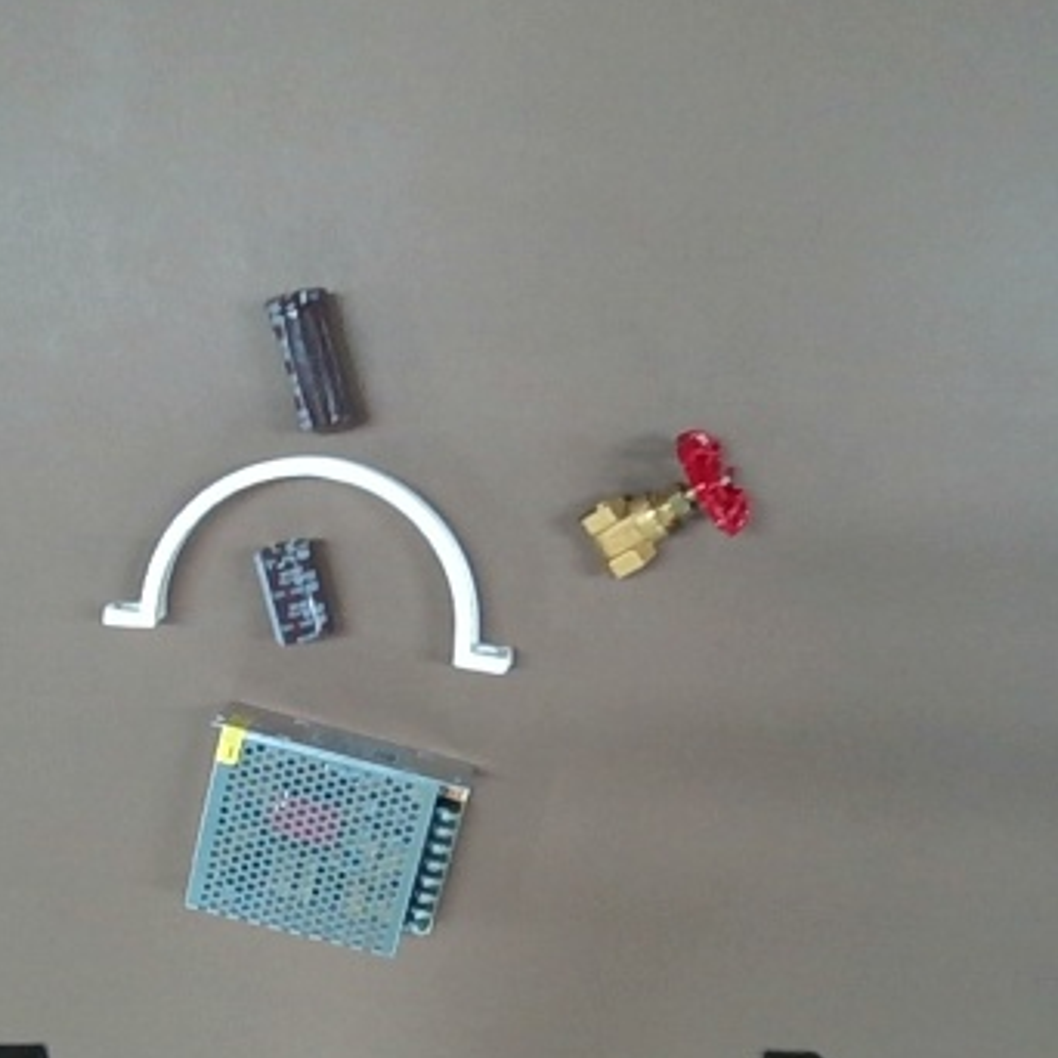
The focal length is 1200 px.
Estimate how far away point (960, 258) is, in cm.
55.2
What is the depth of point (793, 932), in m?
0.64
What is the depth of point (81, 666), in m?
0.61
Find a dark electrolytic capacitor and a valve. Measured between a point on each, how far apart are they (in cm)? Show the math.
Dark electrolytic capacitor: at (301, 317), depth: about 54.6 cm
Valve: at (632, 524), depth: about 56.3 cm
Difference across the image: about 17.9 cm
Depth difference = 56.3 - 54.6 = 1.7 cm
Straight-line distance = sqrt(difference across the image^2 + depth difference^2) = sqrt(17.9^2 + 1.7^2) = 18.0 cm
